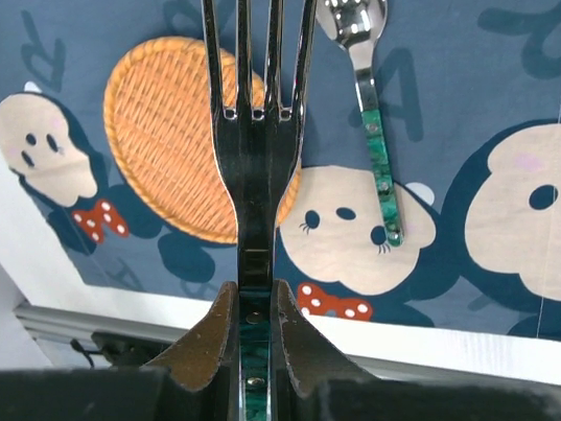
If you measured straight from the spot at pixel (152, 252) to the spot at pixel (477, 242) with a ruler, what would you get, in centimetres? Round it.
Approximately 33 cm

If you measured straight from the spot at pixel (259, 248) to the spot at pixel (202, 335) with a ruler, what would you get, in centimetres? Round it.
Approximately 4 cm

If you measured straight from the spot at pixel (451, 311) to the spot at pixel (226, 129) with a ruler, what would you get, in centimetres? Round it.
Approximately 30 cm

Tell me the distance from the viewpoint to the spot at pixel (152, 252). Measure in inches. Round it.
Approximately 18 in

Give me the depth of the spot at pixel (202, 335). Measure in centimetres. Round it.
Approximately 9 cm

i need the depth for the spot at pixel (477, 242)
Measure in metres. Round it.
Approximately 0.30 m

